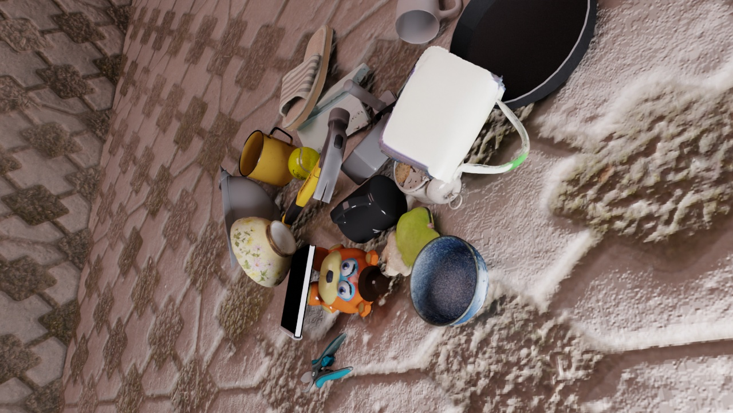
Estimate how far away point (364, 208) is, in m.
0.773
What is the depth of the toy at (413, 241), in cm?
76.8
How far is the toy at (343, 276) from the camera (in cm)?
83.1
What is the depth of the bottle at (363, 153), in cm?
83.8
